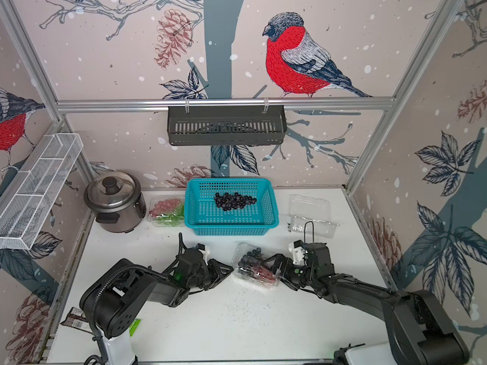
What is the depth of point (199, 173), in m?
1.229
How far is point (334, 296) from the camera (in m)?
0.659
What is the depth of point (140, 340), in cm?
83.5
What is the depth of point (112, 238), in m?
1.072
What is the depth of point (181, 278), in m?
0.757
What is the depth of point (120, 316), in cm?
47.3
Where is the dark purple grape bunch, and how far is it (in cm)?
(227, 201), 114.6 cm
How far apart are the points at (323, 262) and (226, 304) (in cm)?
34.9
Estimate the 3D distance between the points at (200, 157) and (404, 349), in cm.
92.2
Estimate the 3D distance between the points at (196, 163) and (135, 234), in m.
0.409
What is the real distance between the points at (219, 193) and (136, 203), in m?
0.362
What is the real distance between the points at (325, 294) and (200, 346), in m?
0.401
